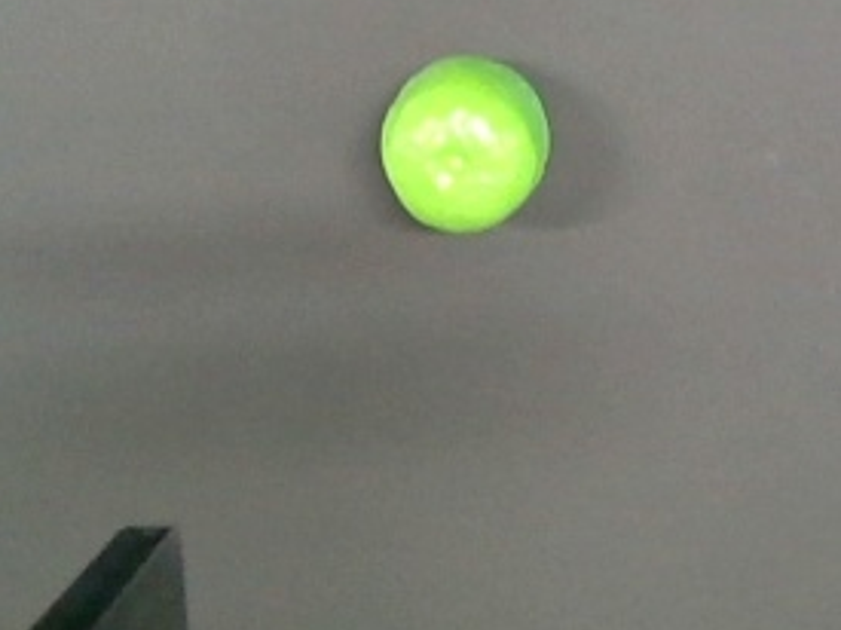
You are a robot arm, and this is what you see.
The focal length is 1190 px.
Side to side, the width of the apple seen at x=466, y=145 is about 7.6 cm.
